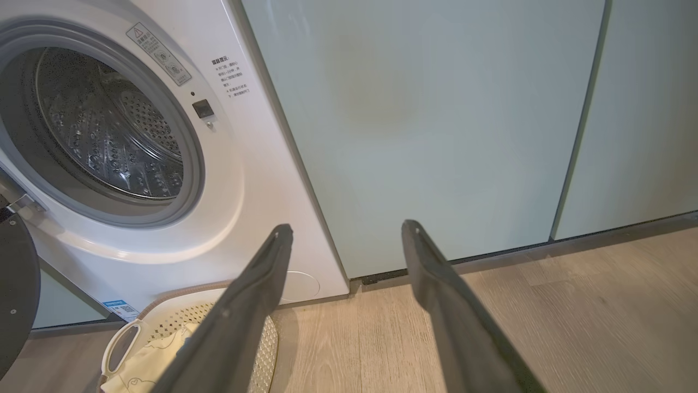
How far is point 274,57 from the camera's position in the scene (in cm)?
31.9

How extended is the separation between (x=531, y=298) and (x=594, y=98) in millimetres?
384

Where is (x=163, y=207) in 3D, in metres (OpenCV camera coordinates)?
(-0.337, 0.021, 0.480)

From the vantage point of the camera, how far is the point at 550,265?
0.579 m

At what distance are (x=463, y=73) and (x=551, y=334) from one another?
1.580 feet

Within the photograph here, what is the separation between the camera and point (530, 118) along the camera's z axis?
1.243 ft

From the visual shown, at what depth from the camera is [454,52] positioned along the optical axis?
1.065ft

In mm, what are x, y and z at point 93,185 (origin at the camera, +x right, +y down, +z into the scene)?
(-488, -20, 494)

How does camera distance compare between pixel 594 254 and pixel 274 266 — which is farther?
pixel 594 254

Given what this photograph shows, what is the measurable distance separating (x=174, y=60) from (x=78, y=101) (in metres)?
0.437

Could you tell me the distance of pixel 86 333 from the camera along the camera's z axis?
765mm

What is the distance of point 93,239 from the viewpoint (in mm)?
507

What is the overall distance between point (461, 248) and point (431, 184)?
0.594 feet

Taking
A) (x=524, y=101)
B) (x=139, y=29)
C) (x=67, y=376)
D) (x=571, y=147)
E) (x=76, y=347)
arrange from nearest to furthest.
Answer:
(x=139, y=29)
(x=524, y=101)
(x=571, y=147)
(x=67, y=376)
(x=76, y=347)

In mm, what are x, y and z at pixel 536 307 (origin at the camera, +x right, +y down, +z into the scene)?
(371, 218, 516)

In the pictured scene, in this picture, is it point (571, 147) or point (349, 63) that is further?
point (571, 147)

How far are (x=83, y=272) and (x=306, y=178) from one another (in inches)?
21.25

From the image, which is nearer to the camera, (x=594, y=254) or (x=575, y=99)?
(x=575, y=99)

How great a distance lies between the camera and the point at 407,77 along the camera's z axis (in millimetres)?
339

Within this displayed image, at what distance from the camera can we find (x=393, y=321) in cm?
55.9

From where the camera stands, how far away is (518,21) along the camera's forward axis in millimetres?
307

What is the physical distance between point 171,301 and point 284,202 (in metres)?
0.378

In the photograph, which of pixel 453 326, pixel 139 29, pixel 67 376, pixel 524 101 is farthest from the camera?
pixel 67 376
